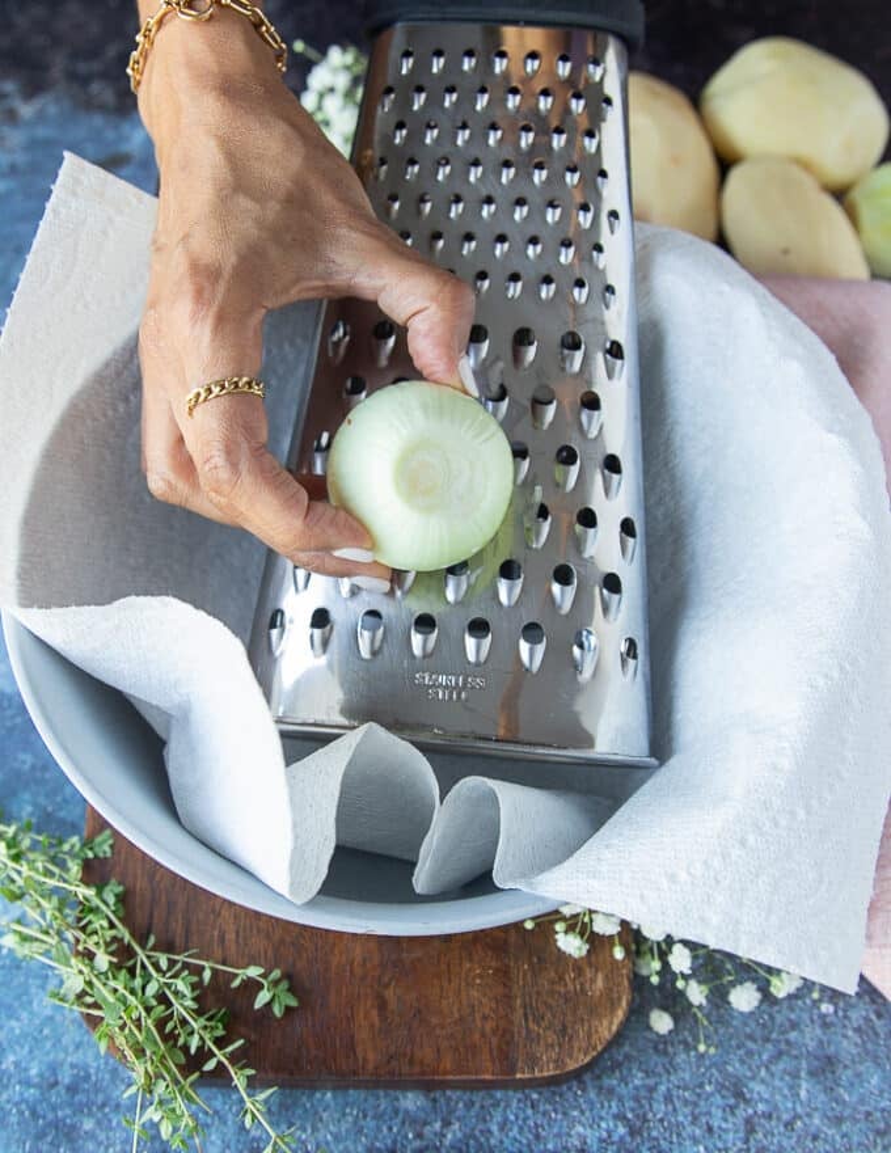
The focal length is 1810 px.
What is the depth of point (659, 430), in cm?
67.2
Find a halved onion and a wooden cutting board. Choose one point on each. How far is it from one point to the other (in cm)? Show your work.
Halved onion: at (422, 473), depth ≈ 57.6 cm
Wooden cutting board: at (388, 989), depth ≈ 63.0 cm
Difference across the image ≈ 17.7 cm
Depth difference = 63.0 - 57.6 = 5.4 cm
Straight-line distance = √(difference across the image² + depth difference²) = √(17.7² + 5.4²) = 18.5 cm
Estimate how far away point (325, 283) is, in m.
0.606
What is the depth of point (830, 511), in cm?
59.7
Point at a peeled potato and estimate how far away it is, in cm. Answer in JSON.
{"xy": [671, 159], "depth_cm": 78.8}
